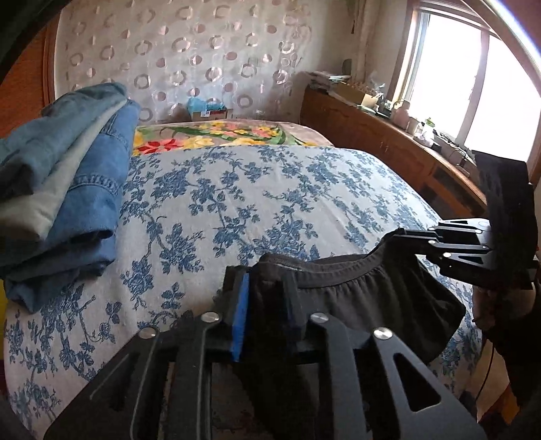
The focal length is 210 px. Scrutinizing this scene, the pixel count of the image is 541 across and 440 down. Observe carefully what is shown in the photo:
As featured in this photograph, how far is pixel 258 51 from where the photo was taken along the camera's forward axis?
1.347 metres

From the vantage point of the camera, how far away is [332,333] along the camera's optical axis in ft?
0.214

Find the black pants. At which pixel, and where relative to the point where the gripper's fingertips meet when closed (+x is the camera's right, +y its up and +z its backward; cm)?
[355, 290], offset (6.6, -1.1, -0.8)

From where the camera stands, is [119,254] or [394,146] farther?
[394,146]

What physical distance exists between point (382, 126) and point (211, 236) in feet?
4.967

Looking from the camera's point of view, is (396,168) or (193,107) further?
(193,107)

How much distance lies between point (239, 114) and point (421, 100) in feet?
5.443

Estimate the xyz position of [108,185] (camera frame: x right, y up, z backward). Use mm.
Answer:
(-122, 33, -128)

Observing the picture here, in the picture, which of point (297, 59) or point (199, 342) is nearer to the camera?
point (199, 342)

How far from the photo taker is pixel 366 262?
15.2 cm

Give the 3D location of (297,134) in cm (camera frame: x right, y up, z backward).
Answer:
(19.6, 56.2, -116.3)

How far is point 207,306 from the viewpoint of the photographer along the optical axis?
0.472 feet

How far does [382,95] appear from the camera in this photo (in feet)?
4.427

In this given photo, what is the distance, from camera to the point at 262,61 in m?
1.424

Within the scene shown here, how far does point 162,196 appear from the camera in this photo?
219mm

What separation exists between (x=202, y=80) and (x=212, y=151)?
5.413 feet

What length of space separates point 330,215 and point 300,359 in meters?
0.203

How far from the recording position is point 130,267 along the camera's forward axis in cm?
15.0
